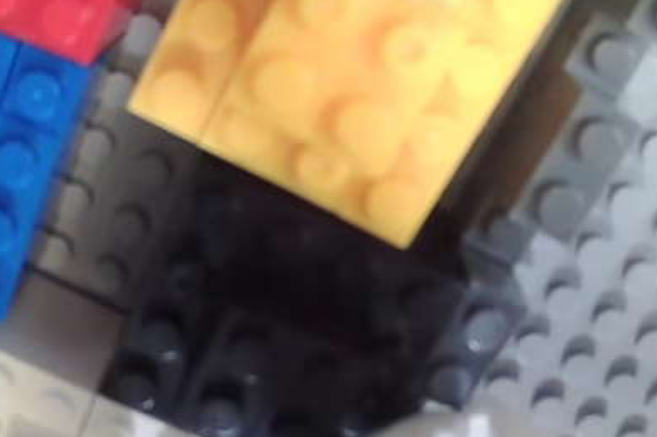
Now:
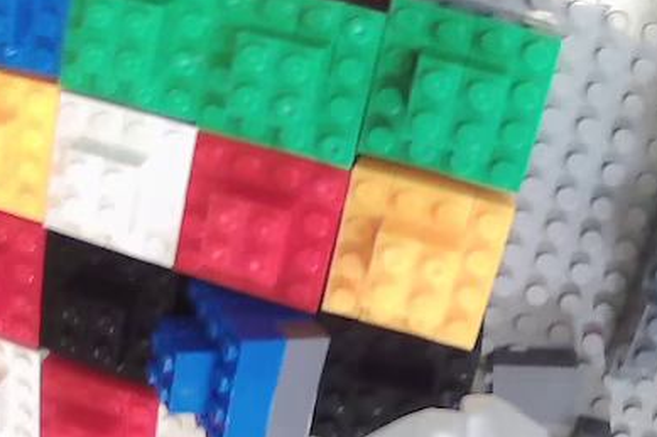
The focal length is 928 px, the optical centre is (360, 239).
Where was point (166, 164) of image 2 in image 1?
out of view
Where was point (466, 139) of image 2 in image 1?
out of view
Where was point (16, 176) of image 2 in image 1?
out of view
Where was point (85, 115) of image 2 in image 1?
out of view
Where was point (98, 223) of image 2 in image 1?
out of view
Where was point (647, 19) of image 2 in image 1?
out of view
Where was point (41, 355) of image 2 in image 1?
out of view
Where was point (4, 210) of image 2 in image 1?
out of view
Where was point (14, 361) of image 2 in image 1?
out of view
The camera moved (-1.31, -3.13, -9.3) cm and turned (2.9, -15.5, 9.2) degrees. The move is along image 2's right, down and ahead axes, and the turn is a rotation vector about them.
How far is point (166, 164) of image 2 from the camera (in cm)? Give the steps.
Same point in image 1: out of view, so can't triangulate
Depth by eye ≈ 17.5 cm
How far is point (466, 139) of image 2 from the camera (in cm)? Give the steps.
Same point in image 1: out of view, so can't triangulate
Depth by eye ≈ 15.9 cm
